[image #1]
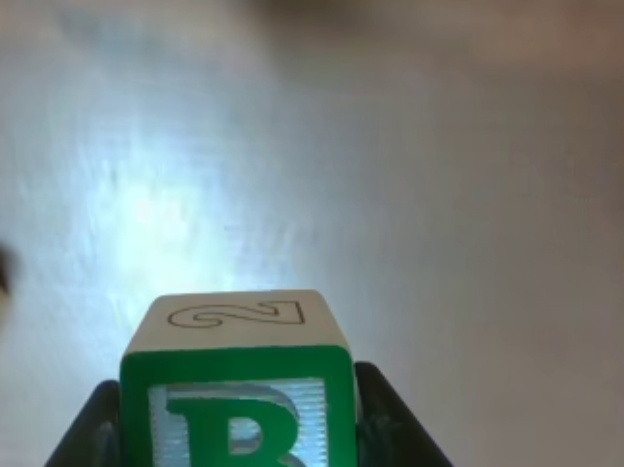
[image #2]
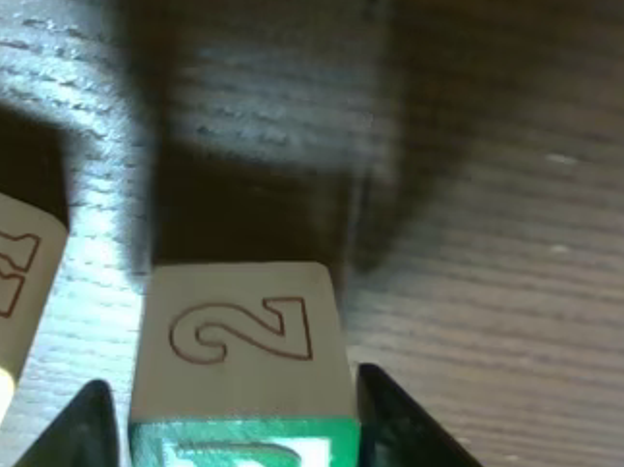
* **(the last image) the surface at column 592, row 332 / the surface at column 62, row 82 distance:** 100 mm
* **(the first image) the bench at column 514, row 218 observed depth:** 194 mm
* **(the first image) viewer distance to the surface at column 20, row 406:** 214 mm
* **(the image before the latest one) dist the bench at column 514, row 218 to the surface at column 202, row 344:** 137 mm
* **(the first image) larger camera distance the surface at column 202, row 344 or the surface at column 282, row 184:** the surface at column 282, row 184
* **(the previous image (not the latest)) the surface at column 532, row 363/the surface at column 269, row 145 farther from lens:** the surface at column 532, row 363
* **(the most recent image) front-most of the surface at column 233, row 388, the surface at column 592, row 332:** the surface at column 233, row 388
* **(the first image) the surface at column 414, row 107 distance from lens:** 172 mm
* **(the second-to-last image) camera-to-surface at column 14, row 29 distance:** 149 mm
